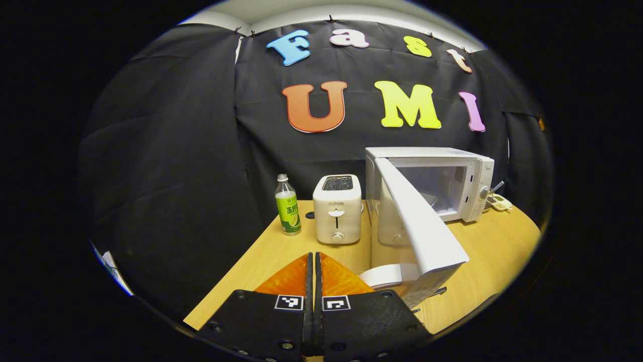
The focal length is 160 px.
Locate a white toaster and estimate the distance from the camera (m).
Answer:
(337, 208), 0.371 m

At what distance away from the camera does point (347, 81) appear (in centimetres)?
62.2

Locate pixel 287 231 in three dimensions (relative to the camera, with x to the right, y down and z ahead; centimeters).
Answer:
(-10.3, 16.7, 46.2)

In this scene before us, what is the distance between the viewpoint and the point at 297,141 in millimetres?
706

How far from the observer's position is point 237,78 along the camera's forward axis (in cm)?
59.9

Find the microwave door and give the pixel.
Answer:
(421,227)

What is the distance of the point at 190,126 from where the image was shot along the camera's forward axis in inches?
17.49

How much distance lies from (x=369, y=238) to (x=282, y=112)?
0.687m

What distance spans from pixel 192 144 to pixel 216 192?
0.260 metres

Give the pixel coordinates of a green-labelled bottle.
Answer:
(288, 206)

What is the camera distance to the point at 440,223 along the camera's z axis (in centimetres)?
9.7

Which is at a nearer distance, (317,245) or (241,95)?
(317,245)

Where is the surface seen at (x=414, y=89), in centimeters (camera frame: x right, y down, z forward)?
(48.6, -55.4, 59.0)

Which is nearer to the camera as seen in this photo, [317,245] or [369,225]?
[317,245]

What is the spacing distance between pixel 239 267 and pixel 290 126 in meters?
0.656

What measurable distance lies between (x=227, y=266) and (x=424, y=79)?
4.988 feet

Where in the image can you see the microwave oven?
(441, 173)

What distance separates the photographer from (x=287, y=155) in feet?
2.375

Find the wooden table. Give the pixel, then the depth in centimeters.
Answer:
[281, 251], 38.9 centimeters

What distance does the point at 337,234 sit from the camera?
391 millimetres

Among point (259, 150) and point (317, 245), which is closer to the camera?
point (317, 245)

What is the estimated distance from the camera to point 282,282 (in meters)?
0.085
